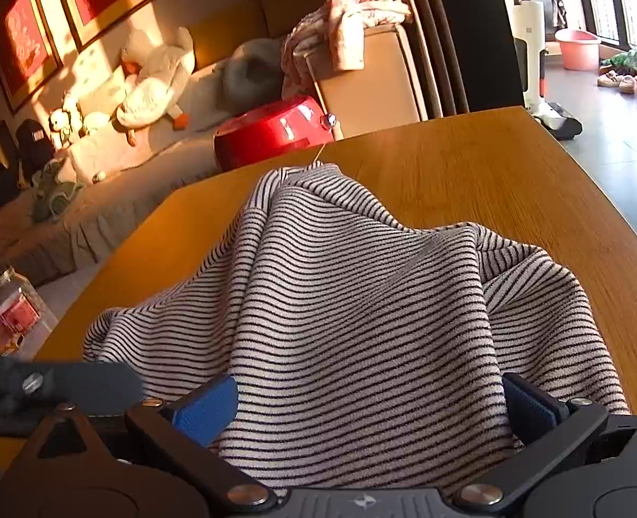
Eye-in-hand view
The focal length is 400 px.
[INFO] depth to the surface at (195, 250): 15.1 inches.
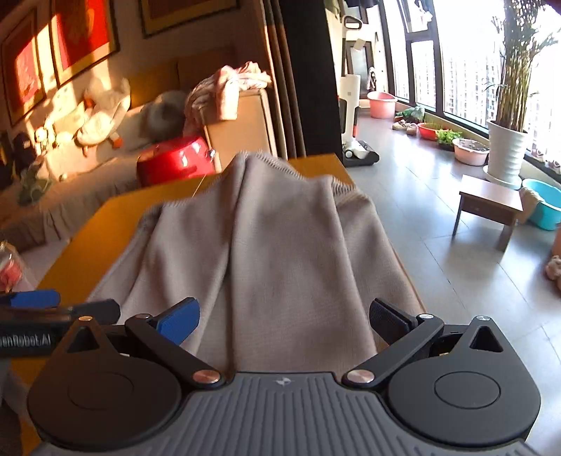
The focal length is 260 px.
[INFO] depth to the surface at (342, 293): 7.4 inches.
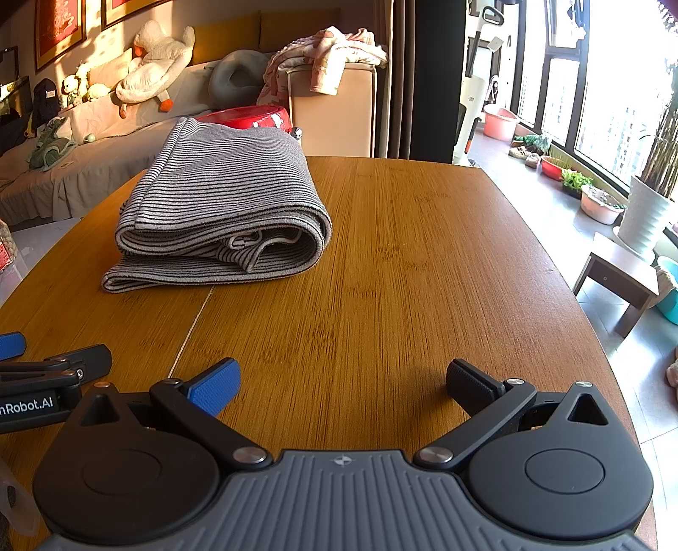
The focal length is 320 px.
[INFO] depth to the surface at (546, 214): 60.0 inches.
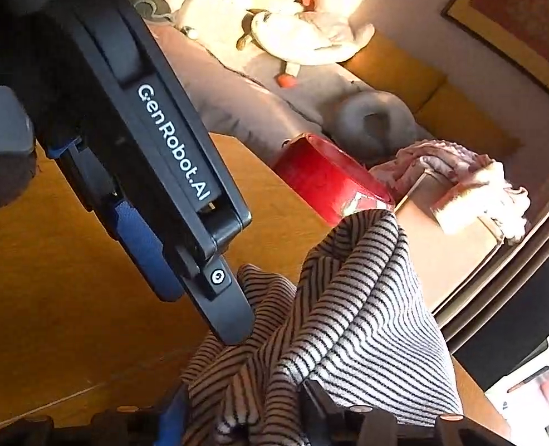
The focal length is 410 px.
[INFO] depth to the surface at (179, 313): 9.6 inches.
